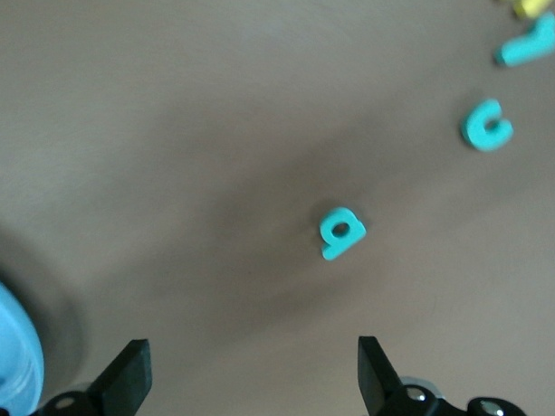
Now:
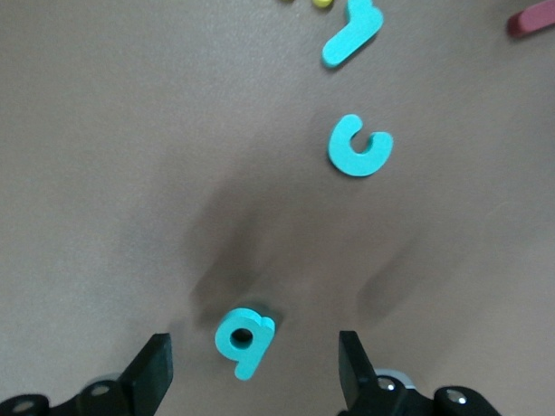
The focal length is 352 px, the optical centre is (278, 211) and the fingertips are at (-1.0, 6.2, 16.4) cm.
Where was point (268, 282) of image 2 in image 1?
[371, 197]
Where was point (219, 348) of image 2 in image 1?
[321, 231]
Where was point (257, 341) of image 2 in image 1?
[350, 235]
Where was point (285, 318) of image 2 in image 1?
[374, 225]
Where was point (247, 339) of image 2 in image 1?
[342, 232]
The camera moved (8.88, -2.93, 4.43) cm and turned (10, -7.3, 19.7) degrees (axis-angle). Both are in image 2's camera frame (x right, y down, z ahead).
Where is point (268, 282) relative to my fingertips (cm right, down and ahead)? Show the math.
Match in image 1: (371, 197)
Lens distortion: small
Without the rotation = (371, 197) rotated by (-10, 7.3, -19.7) degrees = (420, 218)
Parallax in x = 420 - 268 = 152 px
Pixels from centre = 420 - 278 = 142 px
Depth = (focal length × move right - pixels from centre × move ahead) / parallax = (352 × 8.88 - 142 × 4.43) / 152 = (3125.76 - 629.06) / 152 = 2496.7 / 152 = 16.4 cm
Right of the camera = (x - centre x) × depth / focal length = (268 - 278) × 16.4 / 352 = -0.5 cm
Down from the camera = (y - centre y) × depth / focal length = (282 - 211) × 16.4 / 352 = 3.3 cm
From the fingertips = (right, down, depth) - fingertips = (-0.5, 3.3, 16.4) - (-1.0, 6.2, 16.4) = (0.5, -2.9, 0.0) cm
Between the fingers? no
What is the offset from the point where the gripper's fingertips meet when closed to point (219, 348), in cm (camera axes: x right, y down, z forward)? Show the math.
Match in image 1: (321, 231)
Lens distortion: small
Without the rotation = (321, 231) rotated by (-10, 7.3, -19.7) degrees = (383, 269)
Parallax in x = 383 - 219 = 164 px
Pixels from centre = 383 - 278 = 105 px
Depth = (focal length × move right - pixels from centre × move ahead) / parallax = (352 × 8.88 - 105 × 4.43) / 164 = (3125.76 - 465.15) / 164 = 2660.61 / 164 = 16.2 cm
Right of the camera = (x - centre x) × depth / focal length = (219 - 278) × 16.2 / 352 = -2.7 cm
Down from the camera = (y - centre y) × depth / focal length = (348 - 211) × 16.2 / 352 = 6.3 cm
From the fingertips = (right, down, depth) - fingertips = (-2.7, 6.3, 16.2) - (-1.0, 6.2, 16.4) = (-1.7, 0.1, -0.2) cm
Between the fingers? yes
